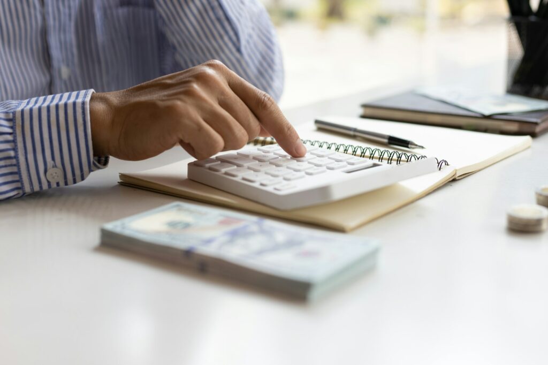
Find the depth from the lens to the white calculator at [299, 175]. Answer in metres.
Around 0.612 metres.
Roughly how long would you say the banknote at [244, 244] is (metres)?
Somewhere around 0.160 metres.
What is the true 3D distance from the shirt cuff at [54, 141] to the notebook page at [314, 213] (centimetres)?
Around 22.2 centimetres, point to point.
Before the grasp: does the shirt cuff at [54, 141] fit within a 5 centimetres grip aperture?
No.
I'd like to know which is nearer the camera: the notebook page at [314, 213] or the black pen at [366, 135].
The notebook page is nearer.
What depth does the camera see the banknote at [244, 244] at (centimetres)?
About 51.4 centimetres.
